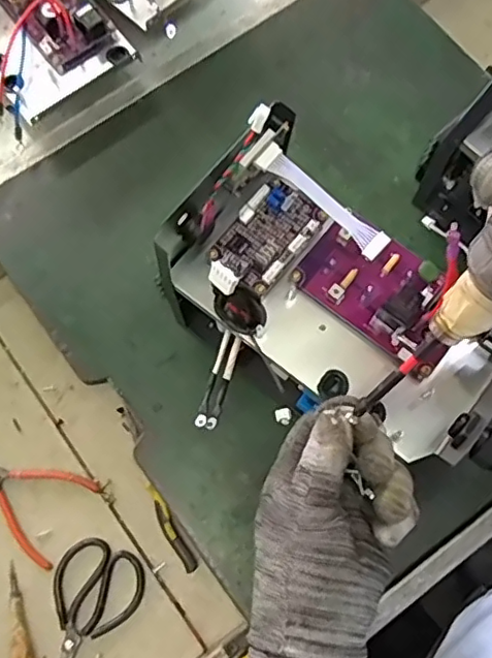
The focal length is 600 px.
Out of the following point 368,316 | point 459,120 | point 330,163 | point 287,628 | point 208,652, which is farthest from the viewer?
point 330,163

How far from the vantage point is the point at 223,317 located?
0.50 metres

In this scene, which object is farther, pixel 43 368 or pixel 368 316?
pixel 43 368

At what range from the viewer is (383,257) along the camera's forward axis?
1.677ft

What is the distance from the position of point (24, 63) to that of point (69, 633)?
632 mm

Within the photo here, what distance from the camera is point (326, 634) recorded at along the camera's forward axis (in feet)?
1.03

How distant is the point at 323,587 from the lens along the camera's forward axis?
31.2 cm

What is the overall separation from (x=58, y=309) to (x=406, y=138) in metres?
0.45

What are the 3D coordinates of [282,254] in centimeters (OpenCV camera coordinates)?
(2.9, -5.9, 49.4)

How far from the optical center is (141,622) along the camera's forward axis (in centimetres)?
63.3

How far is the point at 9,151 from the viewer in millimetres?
725

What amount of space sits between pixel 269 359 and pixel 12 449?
371 mm

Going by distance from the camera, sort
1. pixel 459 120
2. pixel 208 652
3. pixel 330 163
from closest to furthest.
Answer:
pixel 459 120, pixel 208 652, pixel 330 163

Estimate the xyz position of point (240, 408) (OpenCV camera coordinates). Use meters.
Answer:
(-0.005, 0.081, 0.610)

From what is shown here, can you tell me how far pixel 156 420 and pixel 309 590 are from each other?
1.080 feet

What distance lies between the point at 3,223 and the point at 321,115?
0.38m

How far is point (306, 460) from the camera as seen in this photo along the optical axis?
0.34m

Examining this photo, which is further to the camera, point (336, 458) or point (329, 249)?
point (329, 249)

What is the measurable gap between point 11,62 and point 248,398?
467 mm

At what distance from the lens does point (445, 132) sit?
57.3cm

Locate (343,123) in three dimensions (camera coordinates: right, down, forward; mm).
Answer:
(114, -237, 718)

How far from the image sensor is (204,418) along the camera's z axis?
1.729ft
